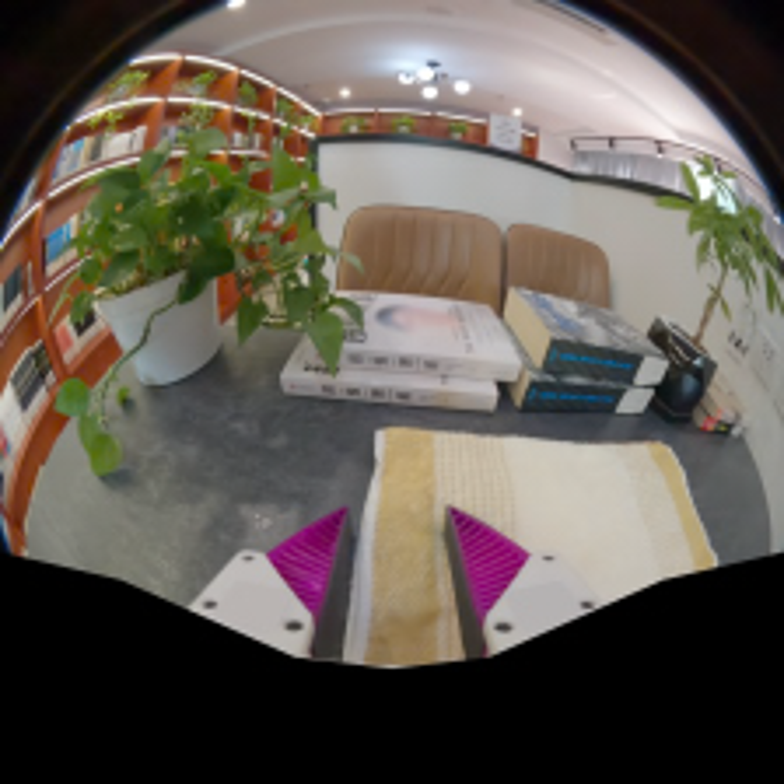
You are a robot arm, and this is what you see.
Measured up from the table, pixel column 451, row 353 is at 0.05 m.
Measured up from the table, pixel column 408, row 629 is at 0.02 m.
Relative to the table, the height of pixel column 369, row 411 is 0.00 m.
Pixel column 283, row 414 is 0.00 m above the table.
